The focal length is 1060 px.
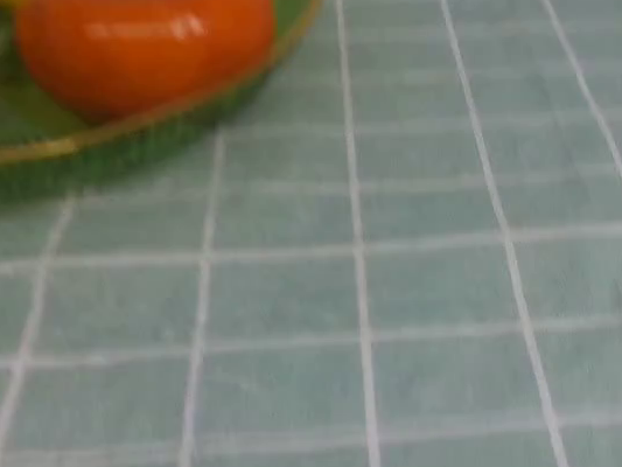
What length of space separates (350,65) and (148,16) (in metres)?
0.102

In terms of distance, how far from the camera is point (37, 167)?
1.142 ft

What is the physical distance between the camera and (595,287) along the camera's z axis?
1.056 feet

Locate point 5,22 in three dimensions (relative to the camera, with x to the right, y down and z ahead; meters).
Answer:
(-0.130, -0.090, 0.484)

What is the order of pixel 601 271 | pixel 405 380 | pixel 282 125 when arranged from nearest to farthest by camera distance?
1. pixel 405 380
2. pixel 601 271
3. pixel 282 125

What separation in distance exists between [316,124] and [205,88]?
5.0 centimetres

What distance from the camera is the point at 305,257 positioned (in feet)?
1.127

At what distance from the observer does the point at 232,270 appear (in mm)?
340

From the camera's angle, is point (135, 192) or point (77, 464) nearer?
point (77, 464)

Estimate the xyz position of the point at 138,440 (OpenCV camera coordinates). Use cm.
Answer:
(-4.5, 5.5, 28.6)

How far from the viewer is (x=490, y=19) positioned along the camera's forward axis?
18.57 inches

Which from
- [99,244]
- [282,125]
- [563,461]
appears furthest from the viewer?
[282,125]

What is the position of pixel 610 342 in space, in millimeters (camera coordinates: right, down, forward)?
(88, 32, 302)

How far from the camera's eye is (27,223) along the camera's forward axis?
36.5 cm

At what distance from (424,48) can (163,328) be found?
0.193 m

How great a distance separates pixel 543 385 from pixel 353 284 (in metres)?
0.071

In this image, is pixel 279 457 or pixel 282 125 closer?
pixel 279 457

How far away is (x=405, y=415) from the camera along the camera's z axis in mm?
285

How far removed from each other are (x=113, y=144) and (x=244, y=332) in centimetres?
8.0

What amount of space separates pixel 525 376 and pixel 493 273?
0.047m

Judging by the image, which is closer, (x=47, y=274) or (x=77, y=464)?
(x=77, y=464)

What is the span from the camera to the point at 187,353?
31.2 cm

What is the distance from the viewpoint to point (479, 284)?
327 mm
